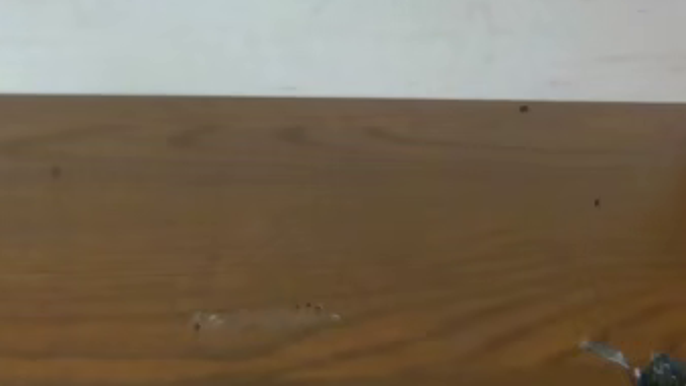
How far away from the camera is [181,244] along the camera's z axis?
0.408 meters

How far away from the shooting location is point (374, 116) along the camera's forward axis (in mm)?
604

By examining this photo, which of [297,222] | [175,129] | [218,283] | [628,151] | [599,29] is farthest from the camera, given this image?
[599,29]

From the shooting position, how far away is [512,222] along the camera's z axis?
0.474 metres

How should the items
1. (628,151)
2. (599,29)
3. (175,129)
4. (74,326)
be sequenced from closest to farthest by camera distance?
(74,326), (175,129), (628,151), (599,29)

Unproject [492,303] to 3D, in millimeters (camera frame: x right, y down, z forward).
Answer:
(87, 65, 395)

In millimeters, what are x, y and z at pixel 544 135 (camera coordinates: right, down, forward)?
(181, -52, 609)

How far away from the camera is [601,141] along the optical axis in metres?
0.614

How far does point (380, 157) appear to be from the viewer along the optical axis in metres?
0.538

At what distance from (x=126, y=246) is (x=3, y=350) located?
101mm

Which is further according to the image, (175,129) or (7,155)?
(175,129)

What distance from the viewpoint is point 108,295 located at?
359 millimetres

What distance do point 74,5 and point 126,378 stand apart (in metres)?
0.356

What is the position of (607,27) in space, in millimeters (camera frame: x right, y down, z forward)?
(252, -158, 646)

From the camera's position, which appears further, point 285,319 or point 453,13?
point 453,13

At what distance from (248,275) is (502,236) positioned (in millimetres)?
178

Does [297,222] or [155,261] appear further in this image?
[297,222]

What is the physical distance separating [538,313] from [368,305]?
0.326 feet

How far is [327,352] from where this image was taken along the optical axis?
344 mm

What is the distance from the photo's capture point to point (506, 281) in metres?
0.415

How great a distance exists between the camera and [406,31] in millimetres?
608

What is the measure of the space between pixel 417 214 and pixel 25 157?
11.53 inches

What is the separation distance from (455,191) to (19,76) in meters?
0.387
